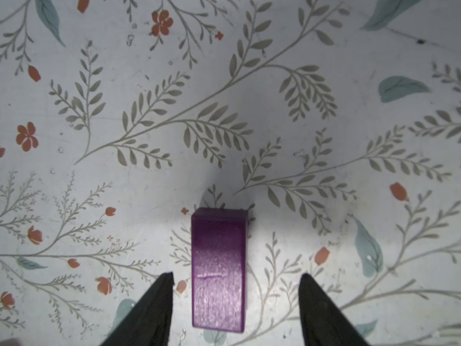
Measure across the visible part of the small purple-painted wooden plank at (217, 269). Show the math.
Real size ≈ 2.8 cm
Edge pixels: (191, 269), (245, 271)
Apparent size = √((245 − 191)² + (271 − 269)²) = 54 px
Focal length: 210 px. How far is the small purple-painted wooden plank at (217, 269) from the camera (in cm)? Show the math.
Depth = focal length × real size / apparent size = 210 × 2.8 / 54 = 10.9 cm
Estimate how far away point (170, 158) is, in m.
0.123
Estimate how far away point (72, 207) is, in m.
0.135
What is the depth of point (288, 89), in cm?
11.1
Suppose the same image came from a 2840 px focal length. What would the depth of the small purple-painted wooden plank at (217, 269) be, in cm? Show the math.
Depth = focal length × real size / apparent size = 2840 × 2.8 / 54 = 147.3 cm
